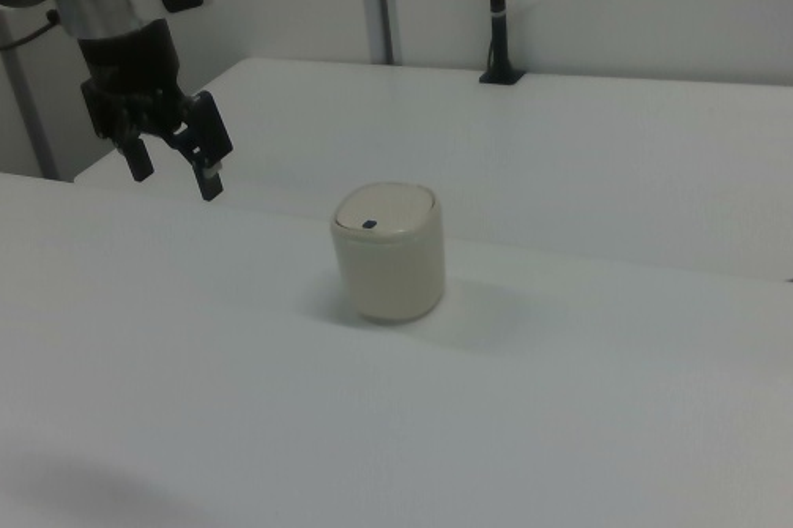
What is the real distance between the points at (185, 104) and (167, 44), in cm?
5.4
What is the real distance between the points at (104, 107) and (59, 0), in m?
0.142
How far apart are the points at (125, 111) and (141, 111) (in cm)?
2.0
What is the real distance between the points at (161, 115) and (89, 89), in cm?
8.7
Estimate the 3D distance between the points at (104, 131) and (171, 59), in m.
0.125
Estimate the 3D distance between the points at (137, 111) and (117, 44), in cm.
7.7
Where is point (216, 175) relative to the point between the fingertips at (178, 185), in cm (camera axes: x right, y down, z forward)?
4.2, -0.4, -4.3
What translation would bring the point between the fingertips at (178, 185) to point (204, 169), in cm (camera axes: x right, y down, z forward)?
3.3, -0.9, -5.3
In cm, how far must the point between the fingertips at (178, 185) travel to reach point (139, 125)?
7.2
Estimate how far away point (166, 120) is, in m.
0.826
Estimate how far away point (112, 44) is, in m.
0.779
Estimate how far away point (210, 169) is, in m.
0.847
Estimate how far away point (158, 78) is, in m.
0.800
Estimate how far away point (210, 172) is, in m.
0.848
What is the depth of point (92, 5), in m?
0.743
